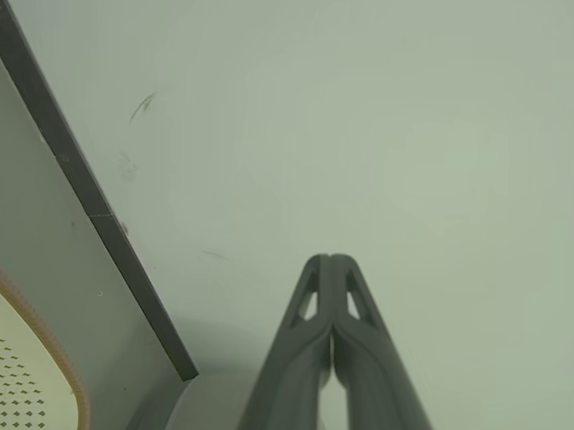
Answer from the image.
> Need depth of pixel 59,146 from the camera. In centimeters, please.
61.7 centimeters.
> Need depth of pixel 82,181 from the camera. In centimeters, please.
64.4 centimeters.
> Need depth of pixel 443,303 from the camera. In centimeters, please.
64.2 centimeters.
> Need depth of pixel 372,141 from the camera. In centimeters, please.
52.6 centimeters.
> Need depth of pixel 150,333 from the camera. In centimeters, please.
79.7 centimeters.
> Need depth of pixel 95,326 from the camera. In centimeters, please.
67.4 centimeters.
